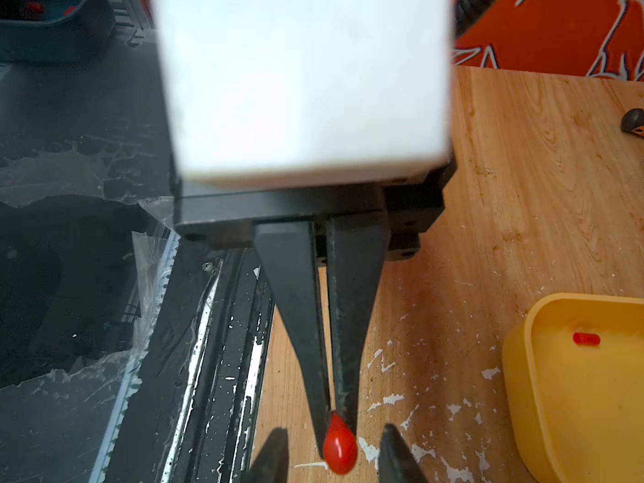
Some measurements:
Q1. In order to align with the yellow tray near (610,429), should the arm translate left or right?
a) right
b) left
A1. a) right

Q2. Measured only along the gripper's pointing direction, how far away from the fingertips is the yellow tray?
a) 6 inches
b) 3 inches
A2. a) 6 inches

